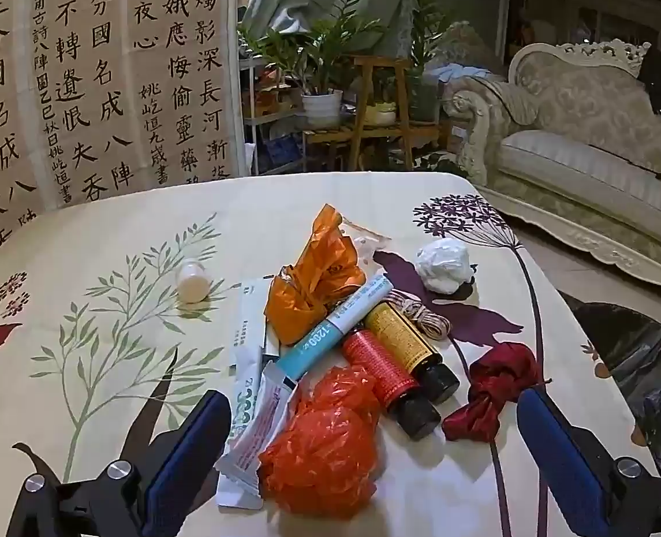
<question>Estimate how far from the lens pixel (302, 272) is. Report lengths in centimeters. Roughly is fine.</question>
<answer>23 cm.</answer>
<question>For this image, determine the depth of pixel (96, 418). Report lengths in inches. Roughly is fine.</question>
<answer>7 in.</answer>
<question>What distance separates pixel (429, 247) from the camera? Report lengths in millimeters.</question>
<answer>254 mm.</answer>
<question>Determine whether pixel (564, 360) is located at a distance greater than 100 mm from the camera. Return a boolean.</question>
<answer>True</answer>
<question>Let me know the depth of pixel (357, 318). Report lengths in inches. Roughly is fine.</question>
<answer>8 in.</answer>
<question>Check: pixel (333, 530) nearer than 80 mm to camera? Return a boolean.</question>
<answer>False</answer>
